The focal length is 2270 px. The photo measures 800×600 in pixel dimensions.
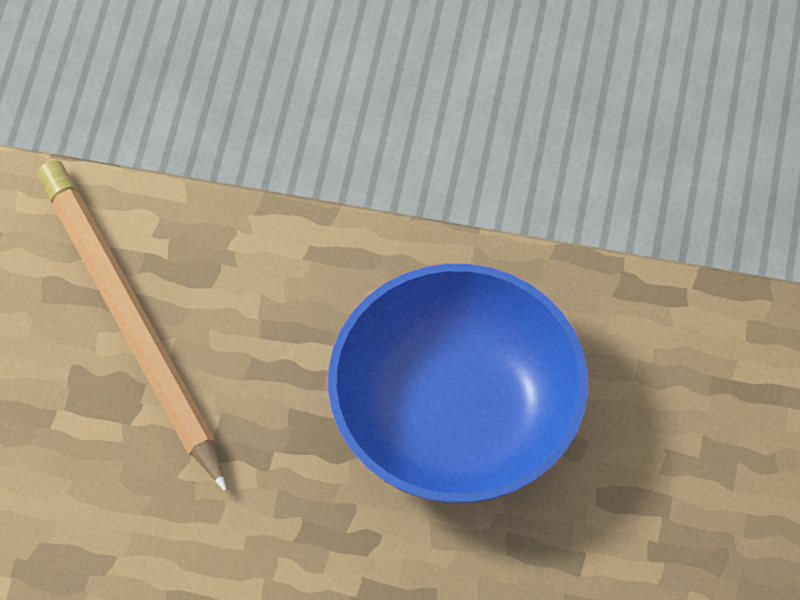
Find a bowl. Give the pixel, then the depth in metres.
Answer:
[457, 383], 0.801 metres

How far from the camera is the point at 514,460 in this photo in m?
0.79

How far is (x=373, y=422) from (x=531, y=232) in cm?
107.9

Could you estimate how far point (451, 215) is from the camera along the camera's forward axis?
1.87 metres

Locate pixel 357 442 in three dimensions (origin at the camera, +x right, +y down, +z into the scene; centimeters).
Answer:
(-1.4, 4.8, 77.1)

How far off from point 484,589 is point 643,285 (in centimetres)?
13.0

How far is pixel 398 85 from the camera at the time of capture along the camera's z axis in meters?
1.92

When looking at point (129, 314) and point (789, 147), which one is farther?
point (789, 147)

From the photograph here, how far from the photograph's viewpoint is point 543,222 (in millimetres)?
1863

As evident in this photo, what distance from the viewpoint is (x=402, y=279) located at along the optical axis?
793 millimetres

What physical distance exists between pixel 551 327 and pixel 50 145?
1166mm

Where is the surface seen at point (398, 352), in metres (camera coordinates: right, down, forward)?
(-0.001, 0.019, 0.804)

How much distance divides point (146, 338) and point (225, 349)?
0.03 metres

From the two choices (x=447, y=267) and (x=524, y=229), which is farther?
(x=524, y=229)

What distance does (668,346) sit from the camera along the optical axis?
31.96 inches

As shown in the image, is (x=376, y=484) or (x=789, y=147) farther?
(x=789, y=147)

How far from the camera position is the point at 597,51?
193.4 cm

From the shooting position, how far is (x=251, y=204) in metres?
0.84
